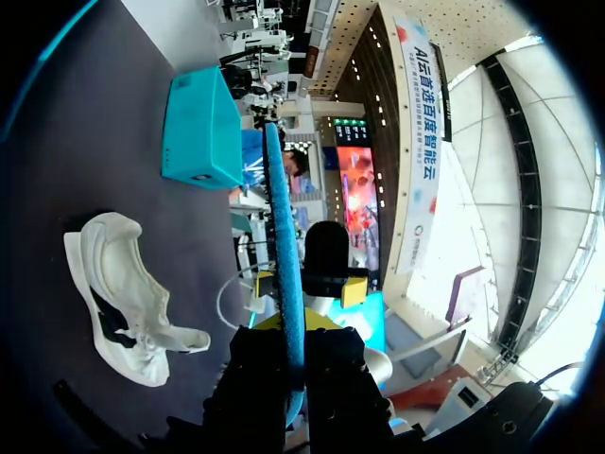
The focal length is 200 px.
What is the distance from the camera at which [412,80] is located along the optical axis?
4277 millimetres

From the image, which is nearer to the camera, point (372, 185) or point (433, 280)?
point (433, 280)

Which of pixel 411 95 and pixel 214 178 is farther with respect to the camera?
pixel 411 95

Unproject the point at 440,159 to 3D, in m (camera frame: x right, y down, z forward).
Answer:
(4.742, -2.466, 5.279)

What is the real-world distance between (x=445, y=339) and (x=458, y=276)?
0.848 m

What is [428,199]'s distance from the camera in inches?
219.80

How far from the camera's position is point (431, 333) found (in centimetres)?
350.3

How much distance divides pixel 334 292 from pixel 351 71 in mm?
9162

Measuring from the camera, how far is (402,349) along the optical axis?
1.793 metres

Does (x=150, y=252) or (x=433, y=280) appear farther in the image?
(x=433, y=280)

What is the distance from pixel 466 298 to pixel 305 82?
27.369 ft

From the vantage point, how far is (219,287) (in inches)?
29.44

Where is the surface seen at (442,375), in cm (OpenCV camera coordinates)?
(206.7, 208.2, 177.1)

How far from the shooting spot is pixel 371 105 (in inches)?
242.39

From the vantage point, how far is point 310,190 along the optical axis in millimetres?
6834

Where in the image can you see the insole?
[283,236]

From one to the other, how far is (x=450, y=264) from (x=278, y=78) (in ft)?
27.158

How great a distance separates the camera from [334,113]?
21.989 feet
